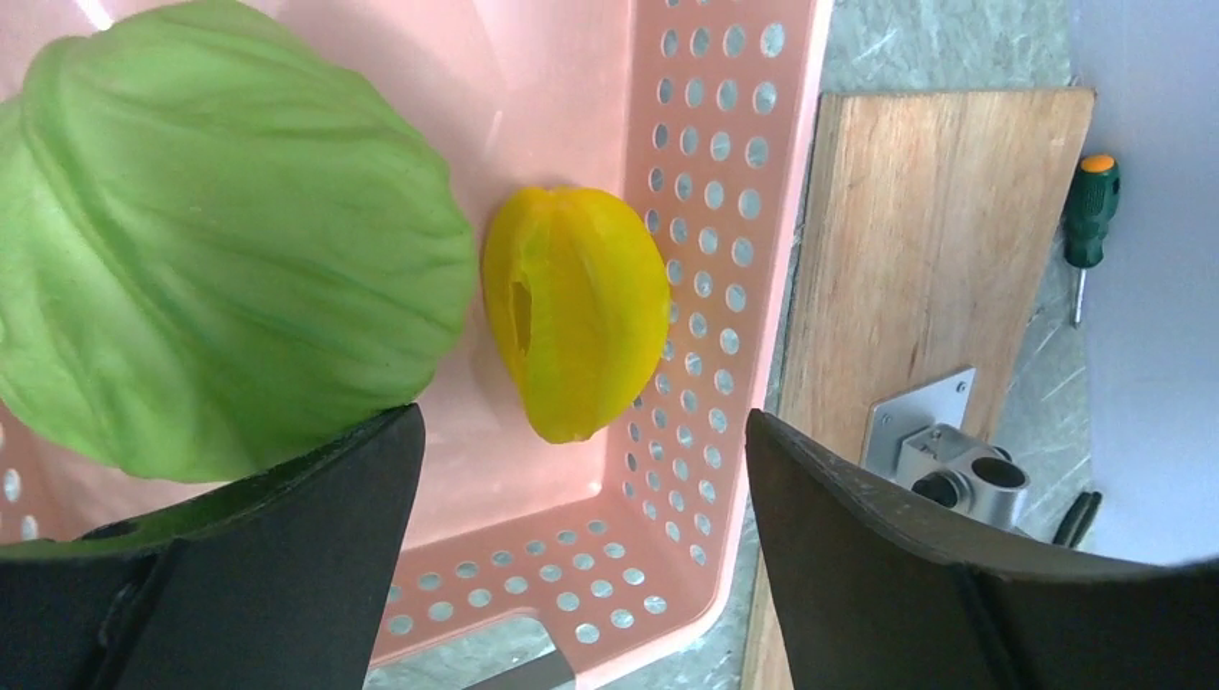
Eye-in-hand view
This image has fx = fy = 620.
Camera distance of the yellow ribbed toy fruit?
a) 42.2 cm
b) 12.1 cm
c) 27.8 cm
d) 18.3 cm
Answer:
d
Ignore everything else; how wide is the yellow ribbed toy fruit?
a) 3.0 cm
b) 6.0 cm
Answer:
b
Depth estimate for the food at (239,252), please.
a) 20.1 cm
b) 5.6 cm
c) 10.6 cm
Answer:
c
